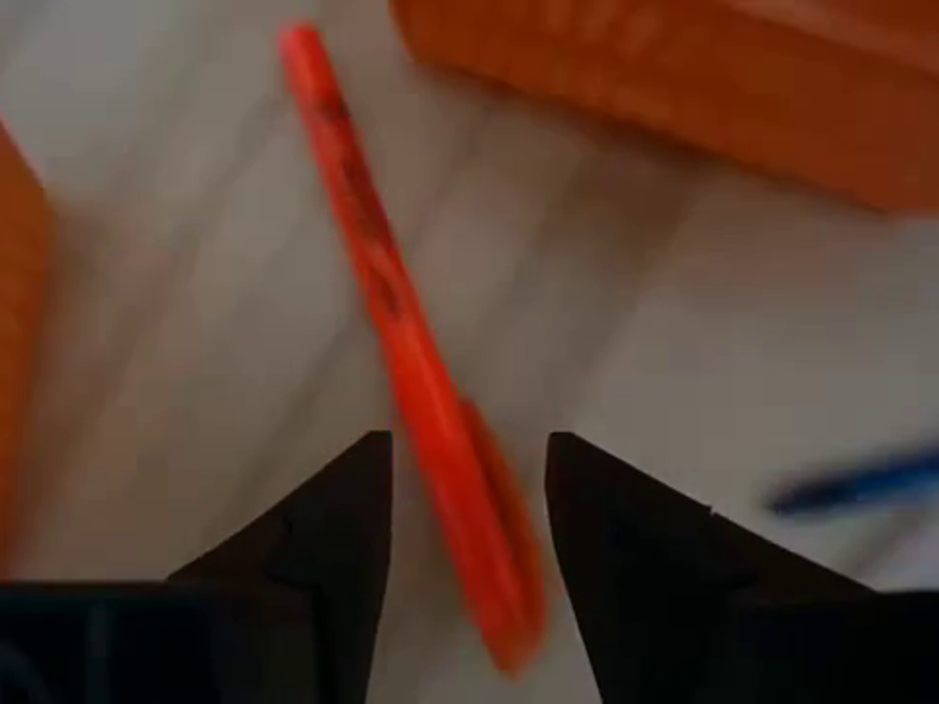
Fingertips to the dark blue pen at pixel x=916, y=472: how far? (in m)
0.099m
